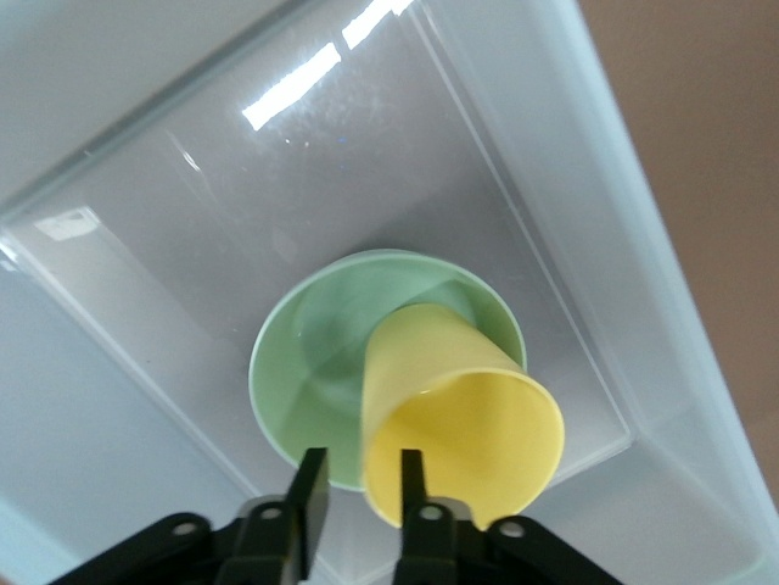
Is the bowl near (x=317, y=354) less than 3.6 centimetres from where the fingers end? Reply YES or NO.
NO
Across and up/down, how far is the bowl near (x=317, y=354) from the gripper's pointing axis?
left by 2.7 centimetres, then up by 2.8 centimetres
